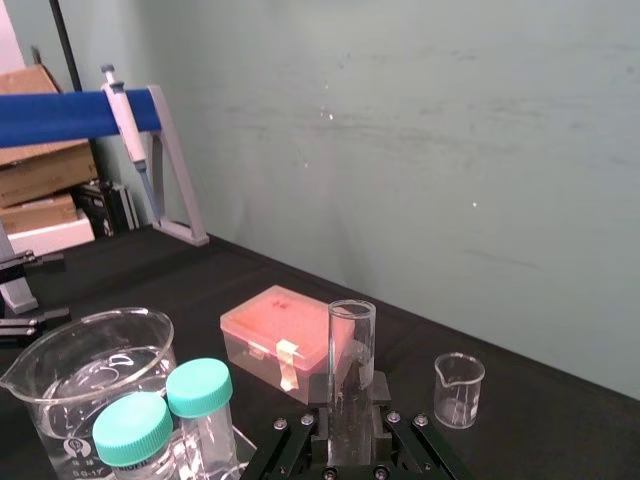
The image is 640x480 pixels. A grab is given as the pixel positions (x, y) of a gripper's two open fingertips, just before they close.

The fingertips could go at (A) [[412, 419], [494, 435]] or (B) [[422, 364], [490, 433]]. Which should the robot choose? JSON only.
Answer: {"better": "B", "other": "misses"}

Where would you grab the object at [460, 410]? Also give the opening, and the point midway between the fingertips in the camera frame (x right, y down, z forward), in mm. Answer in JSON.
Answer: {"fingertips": [[420, 385], [494, 402]], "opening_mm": 61, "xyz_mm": [114, 127, 337]}

